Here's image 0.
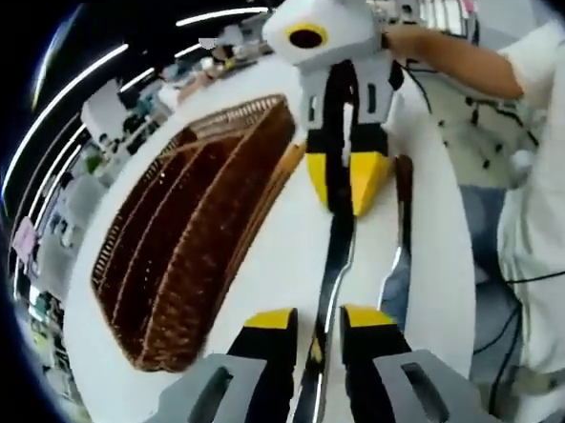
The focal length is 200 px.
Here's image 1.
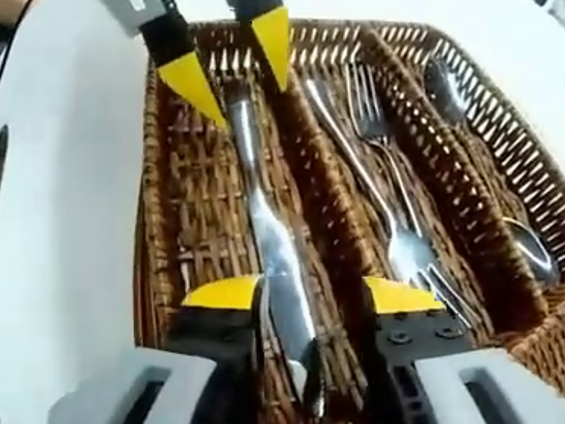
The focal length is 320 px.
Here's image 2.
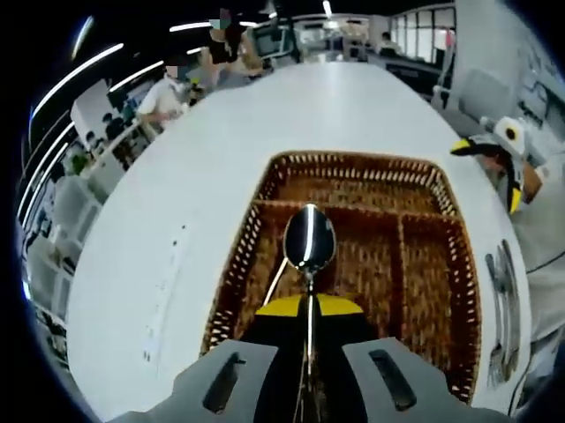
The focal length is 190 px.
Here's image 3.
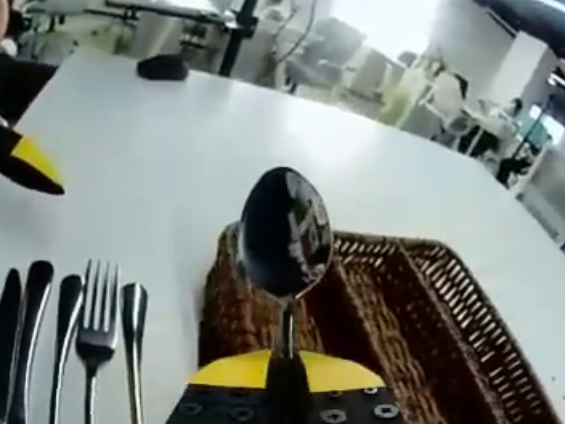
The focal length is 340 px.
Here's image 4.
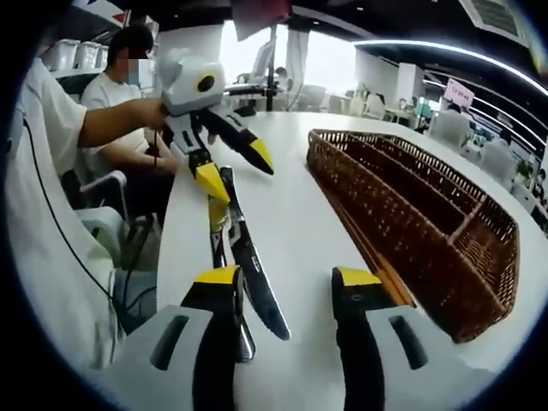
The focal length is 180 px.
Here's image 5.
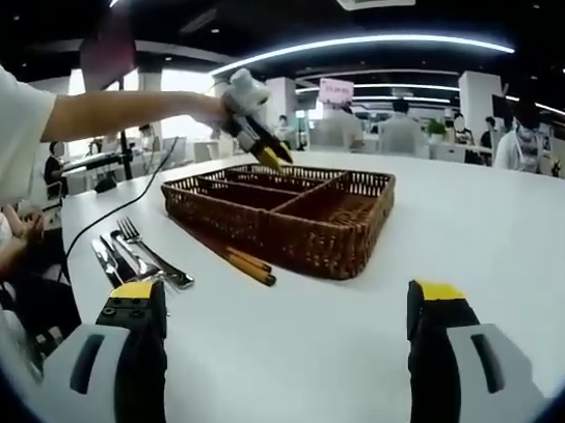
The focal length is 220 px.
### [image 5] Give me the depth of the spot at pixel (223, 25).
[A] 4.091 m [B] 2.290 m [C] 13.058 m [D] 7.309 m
[B] 2.290 m

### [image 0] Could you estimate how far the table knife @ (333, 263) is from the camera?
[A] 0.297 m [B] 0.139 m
[B] 0.139 m

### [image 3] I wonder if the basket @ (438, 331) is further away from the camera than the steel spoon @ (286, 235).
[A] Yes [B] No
[A] Yes

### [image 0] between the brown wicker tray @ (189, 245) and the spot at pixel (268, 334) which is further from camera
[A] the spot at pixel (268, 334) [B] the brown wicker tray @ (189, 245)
[B] the brown wicker tray @ (189, 245)

